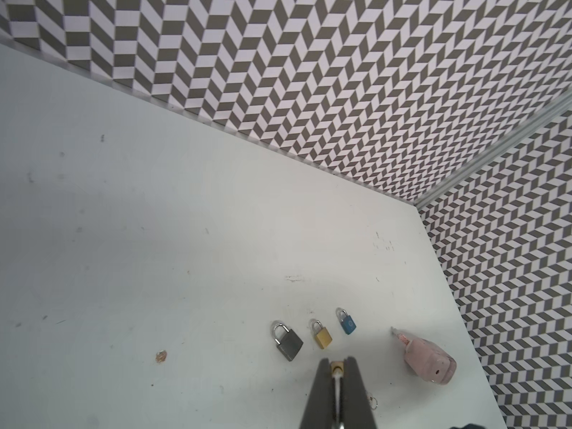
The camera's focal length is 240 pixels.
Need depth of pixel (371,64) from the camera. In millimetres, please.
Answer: Around 468 mm.
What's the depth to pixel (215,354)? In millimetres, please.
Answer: Around 304 mm.
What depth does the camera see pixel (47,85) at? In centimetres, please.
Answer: Around 39.2 cm.
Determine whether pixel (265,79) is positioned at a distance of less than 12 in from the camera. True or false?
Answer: False.
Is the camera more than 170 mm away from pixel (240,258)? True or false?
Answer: True.
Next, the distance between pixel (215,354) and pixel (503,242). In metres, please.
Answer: Around 0.826 m.
